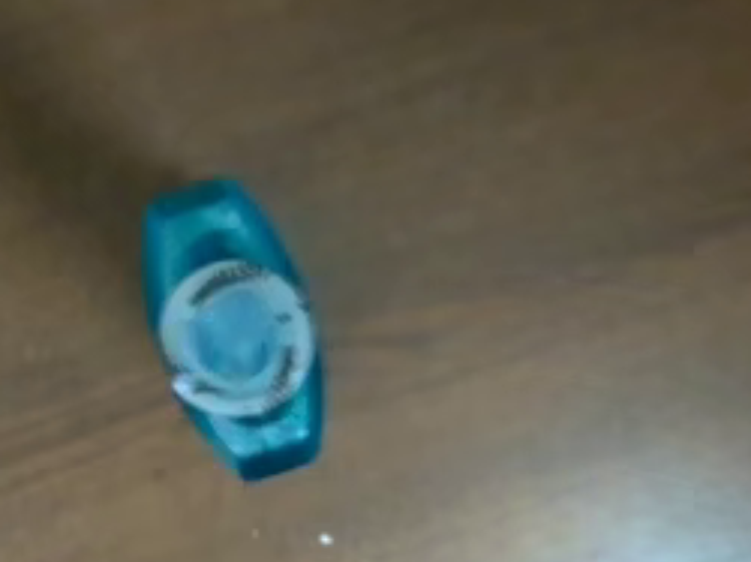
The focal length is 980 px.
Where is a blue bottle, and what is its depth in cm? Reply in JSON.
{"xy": [232, 323], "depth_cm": 19.6}
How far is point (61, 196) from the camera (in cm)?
36.0
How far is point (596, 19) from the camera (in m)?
0.361
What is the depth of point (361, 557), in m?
0.382
